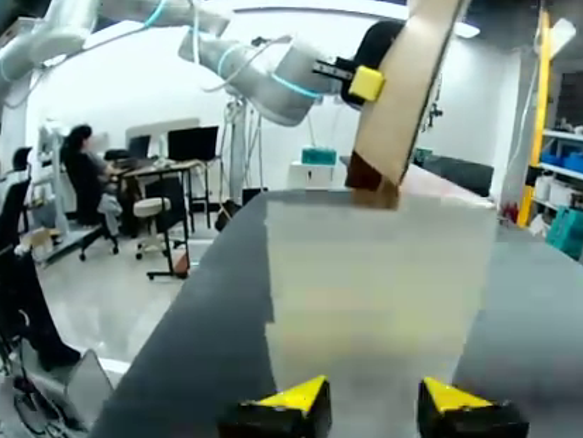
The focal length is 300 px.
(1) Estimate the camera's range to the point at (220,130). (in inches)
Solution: The depth is 125.9 inches.
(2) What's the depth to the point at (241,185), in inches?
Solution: 78.8 inches, roughly.
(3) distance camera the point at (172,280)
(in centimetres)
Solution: 190.3 centimetres or so.
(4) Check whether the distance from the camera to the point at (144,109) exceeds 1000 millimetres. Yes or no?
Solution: yes
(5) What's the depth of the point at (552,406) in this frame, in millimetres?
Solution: It's 119 millimetres away.
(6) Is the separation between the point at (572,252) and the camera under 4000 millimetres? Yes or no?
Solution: yes
